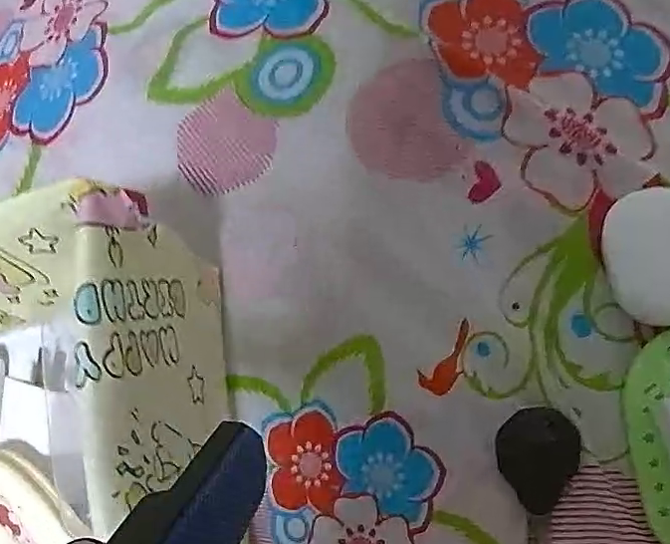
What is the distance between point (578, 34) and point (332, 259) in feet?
0.52

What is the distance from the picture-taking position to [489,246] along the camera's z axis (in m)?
0.24

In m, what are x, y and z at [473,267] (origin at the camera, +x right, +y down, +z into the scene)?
(0.054, -0.002, 0.237)

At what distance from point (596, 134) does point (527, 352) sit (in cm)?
9.9

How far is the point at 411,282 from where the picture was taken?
0.24 m

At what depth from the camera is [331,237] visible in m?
0.26

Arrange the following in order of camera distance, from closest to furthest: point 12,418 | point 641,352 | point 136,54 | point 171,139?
point 641,352 → point 12,418 → point 171,139 → point 136,54

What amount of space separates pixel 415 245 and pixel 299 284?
0.165 feet

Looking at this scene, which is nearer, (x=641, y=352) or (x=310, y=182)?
(x=641, y=352)

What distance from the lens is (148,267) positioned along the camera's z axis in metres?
0.20

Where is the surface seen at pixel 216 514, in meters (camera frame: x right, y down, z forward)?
(-0.023, 0.042, 0.101)

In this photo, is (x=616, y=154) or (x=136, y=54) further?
(x=136, y=54)

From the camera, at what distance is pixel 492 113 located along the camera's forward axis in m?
0.26

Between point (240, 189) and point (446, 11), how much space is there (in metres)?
0.13

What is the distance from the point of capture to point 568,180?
239mm

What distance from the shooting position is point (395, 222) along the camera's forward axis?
25.0 centimetres

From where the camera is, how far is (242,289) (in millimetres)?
258

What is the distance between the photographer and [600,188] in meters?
0.23

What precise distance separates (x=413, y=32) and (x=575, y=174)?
107 mm

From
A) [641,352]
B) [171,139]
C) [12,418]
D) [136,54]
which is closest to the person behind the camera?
[641,352]

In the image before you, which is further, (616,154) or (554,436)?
(616,154)

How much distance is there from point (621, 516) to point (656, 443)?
3.0 centimetres

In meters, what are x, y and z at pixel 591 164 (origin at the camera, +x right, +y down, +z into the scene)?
(0.107, -0.046, 0.239)
